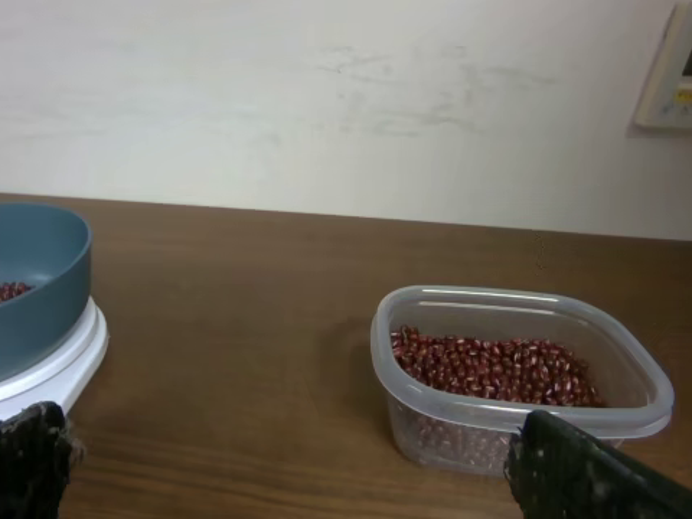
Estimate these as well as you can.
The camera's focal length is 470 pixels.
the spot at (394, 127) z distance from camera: 57 cm.
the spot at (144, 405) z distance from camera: 31 cm.
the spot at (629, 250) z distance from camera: 60 cm.
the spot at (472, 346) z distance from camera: 34 cm.
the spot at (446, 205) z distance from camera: 62 cm.
